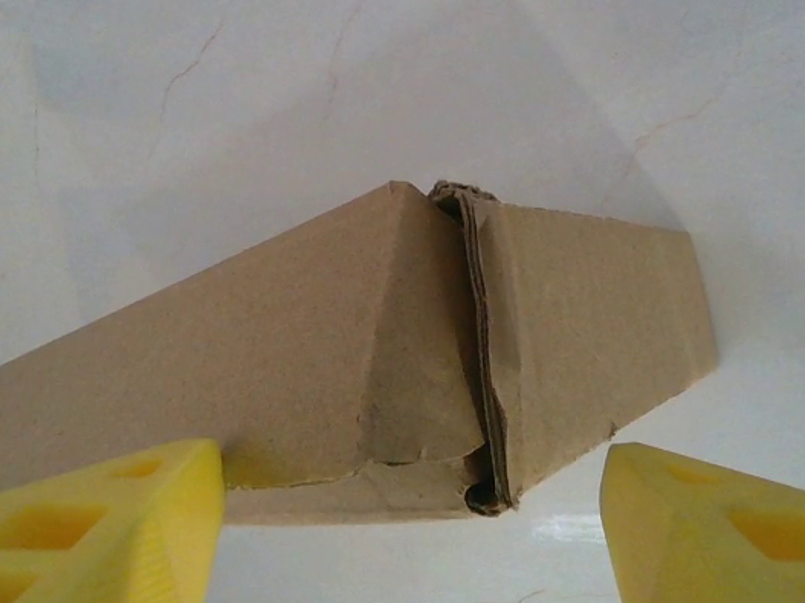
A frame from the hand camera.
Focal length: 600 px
Question: The paper box at (379, 333) is the target. How far do I shift sideways and vertically to align? In cm, please. Format: JSON Count right and down as positive.
Answer: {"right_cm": -1, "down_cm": -2}

Question: How much further along its pointing direction must the tool tip go to reach the level of the paper box at (379, 333)? In cm, please. Format: JSON
Answer: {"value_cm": 1}

